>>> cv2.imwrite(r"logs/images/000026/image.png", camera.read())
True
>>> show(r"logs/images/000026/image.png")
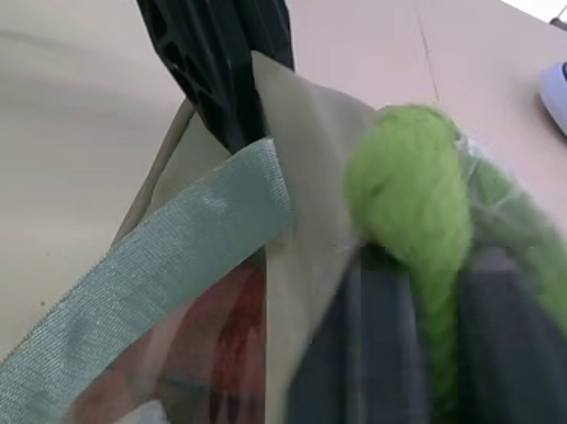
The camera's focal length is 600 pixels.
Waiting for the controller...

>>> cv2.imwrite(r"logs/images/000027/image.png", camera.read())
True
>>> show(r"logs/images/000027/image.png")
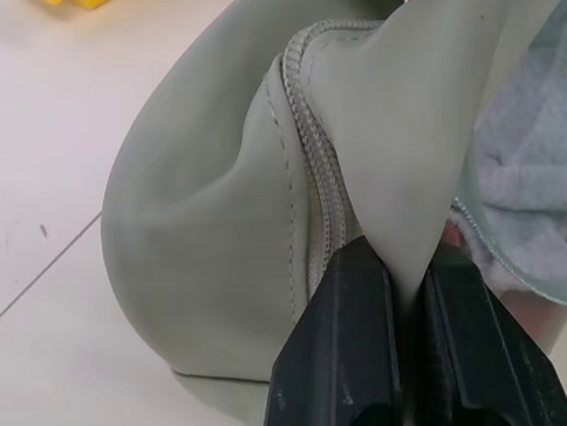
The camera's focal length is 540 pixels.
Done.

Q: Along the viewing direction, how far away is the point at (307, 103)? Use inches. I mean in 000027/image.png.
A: 3.6 inches
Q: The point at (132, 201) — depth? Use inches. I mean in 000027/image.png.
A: 4.0 inches
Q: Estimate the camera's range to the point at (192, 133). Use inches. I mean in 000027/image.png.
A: 4.5 inches
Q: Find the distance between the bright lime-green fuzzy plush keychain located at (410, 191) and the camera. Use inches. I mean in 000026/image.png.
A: 3.0 inches
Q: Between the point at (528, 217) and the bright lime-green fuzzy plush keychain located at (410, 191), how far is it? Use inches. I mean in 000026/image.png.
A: 1.1 inches
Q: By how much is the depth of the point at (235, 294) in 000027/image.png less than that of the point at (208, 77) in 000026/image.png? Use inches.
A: 1.7 inches
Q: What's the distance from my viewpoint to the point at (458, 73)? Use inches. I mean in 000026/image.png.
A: 20.3 inches
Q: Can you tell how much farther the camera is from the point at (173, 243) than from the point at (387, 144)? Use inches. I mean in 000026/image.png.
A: 2.1 inches
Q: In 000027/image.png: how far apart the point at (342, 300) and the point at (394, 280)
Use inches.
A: 0.5 inches
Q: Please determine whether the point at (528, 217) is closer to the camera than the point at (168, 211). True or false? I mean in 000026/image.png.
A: True
